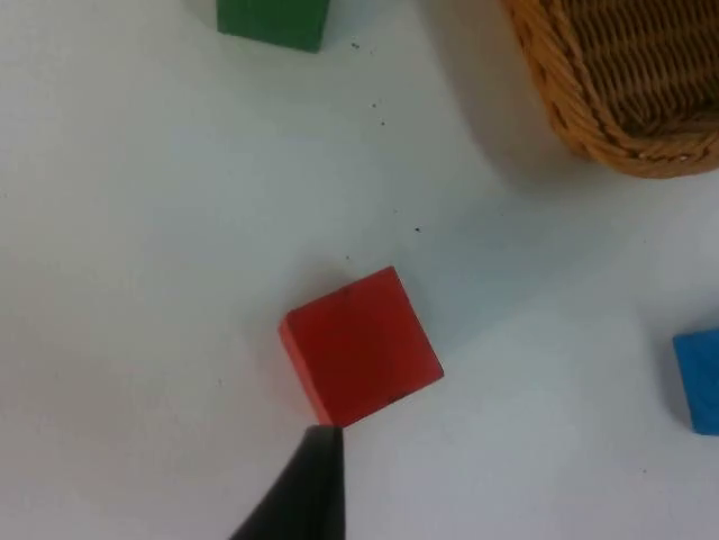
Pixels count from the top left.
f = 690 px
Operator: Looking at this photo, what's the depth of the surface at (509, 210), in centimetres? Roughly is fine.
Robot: 34 centimetres.
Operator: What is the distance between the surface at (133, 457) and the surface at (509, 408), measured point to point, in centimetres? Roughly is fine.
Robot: 17 centimetres.
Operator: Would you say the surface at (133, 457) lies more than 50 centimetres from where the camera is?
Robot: No.
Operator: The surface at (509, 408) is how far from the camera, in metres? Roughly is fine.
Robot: 0.33 metres.
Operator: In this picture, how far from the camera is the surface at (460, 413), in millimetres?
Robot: 323 millimetres.
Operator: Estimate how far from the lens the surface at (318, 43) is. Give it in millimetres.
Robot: 331 millimetres.
